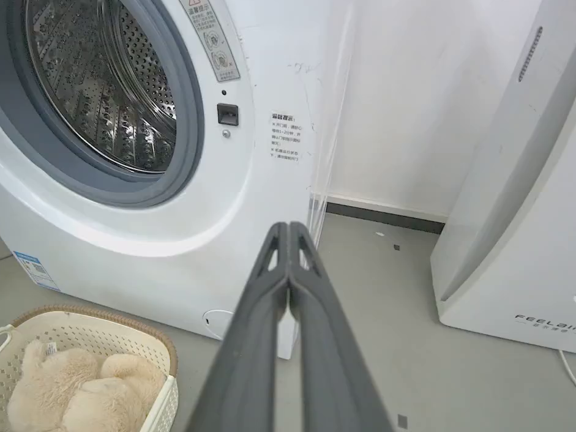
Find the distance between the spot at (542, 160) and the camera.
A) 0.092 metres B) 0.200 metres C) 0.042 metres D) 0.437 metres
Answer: D
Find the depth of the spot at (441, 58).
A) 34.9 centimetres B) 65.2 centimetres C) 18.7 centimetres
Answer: B
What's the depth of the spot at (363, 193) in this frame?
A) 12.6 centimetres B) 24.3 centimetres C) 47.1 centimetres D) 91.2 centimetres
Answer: D
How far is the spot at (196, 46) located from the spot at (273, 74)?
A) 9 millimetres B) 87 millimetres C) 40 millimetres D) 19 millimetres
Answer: B
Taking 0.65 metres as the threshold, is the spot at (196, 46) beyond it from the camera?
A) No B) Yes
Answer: A
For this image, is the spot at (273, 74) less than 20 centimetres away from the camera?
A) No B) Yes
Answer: A
